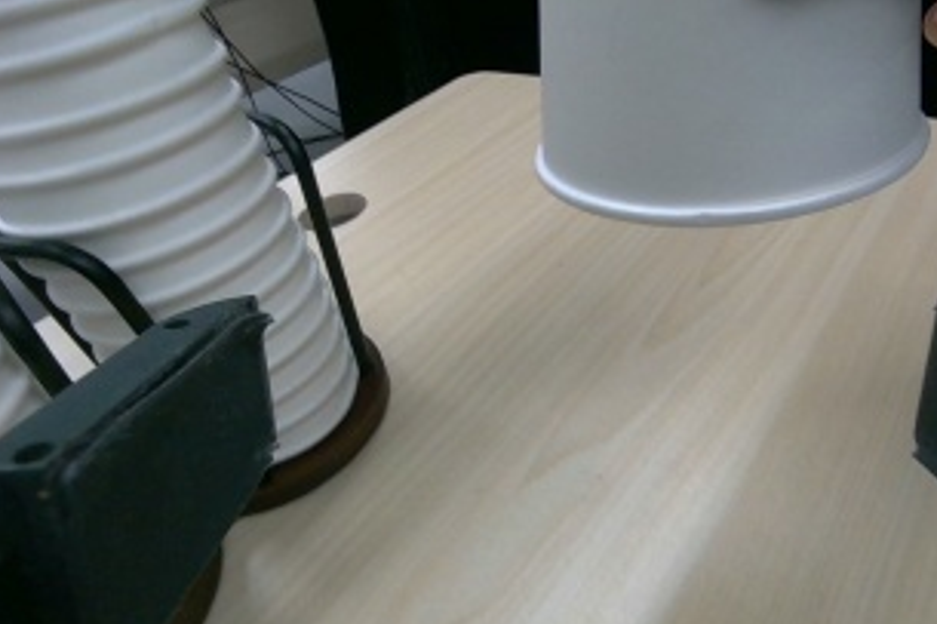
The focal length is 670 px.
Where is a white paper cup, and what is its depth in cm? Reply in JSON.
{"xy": [732, 75], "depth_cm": 11.2}
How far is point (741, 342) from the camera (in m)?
0.295
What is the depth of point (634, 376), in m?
0.289
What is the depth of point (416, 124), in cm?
55.8
